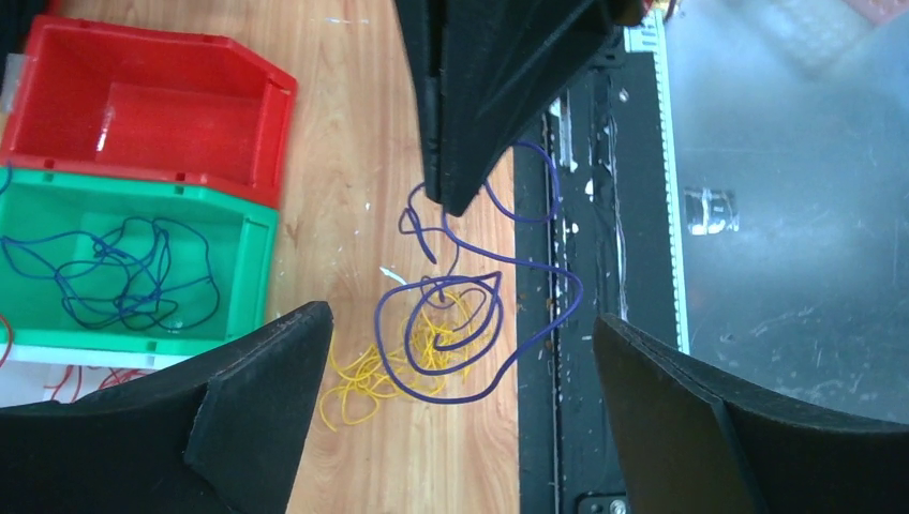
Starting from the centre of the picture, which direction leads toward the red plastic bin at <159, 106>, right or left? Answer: Left
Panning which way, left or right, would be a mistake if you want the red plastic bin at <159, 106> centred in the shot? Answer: Right
